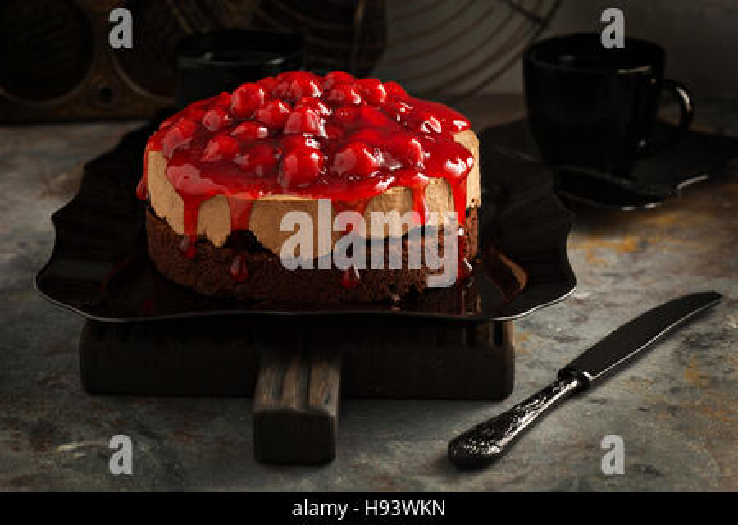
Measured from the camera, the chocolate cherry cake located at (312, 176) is 32.4 in away.
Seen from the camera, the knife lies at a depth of 32.2 in.
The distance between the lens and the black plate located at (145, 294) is 34.0 in.
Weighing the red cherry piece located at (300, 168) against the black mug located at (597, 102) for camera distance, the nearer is the red cherry piece.
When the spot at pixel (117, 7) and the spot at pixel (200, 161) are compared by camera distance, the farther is the spot at pixel (117, 7).
